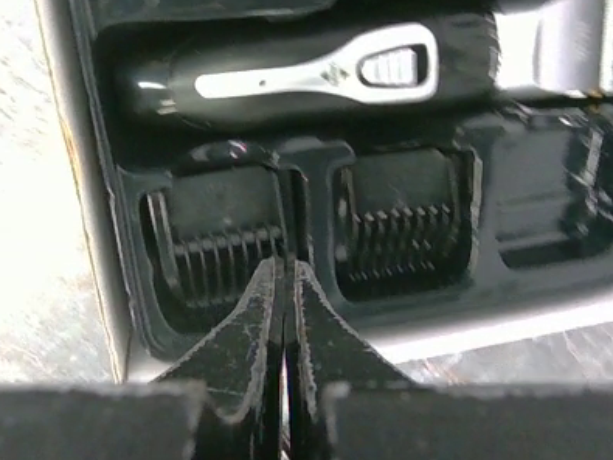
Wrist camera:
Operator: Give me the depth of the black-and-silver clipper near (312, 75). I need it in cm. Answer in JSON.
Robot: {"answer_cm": 19}
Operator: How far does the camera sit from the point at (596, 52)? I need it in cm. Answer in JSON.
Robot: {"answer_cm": 21}
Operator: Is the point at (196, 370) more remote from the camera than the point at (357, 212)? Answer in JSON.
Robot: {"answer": false}
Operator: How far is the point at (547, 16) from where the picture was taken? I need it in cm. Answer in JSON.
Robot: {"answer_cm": 20}
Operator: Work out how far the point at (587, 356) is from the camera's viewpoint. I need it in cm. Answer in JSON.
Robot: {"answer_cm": 32}
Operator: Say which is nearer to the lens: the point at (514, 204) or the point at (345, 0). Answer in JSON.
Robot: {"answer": "point at (345, 0)"}
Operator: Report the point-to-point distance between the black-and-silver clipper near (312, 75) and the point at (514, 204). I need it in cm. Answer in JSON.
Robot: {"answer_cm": 9}
